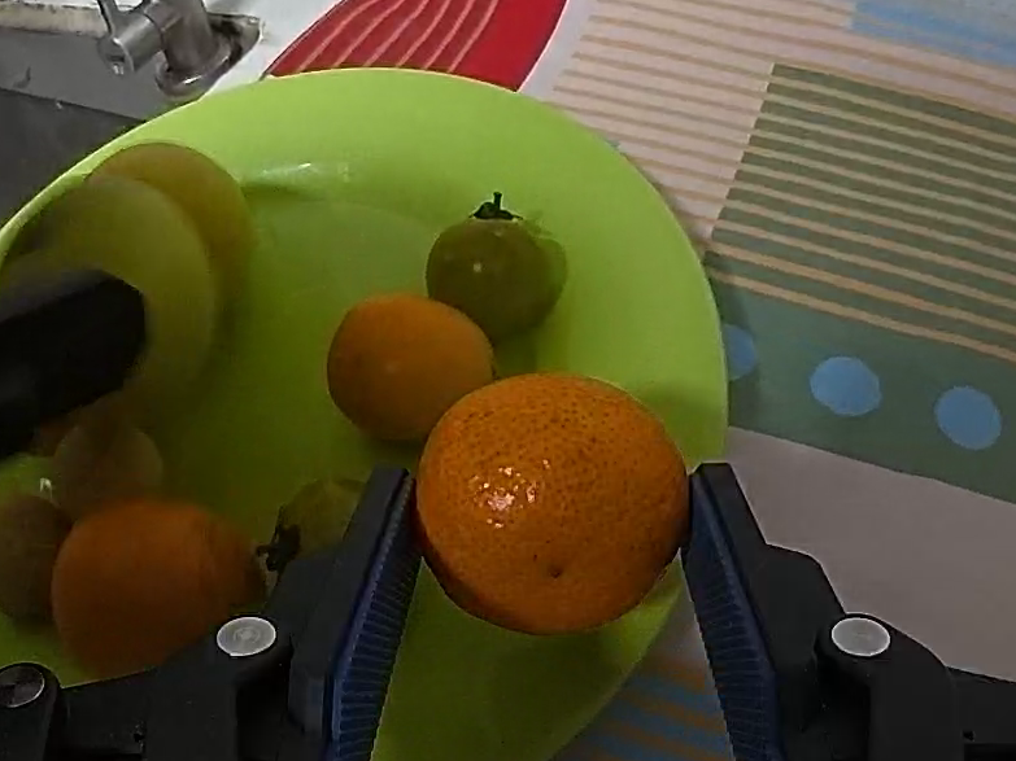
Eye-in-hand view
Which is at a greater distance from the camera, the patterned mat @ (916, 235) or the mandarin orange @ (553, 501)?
The patterned mat
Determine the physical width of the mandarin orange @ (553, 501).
Roughly 3.8cm
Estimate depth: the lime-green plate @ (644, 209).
Roughly 19.1cm
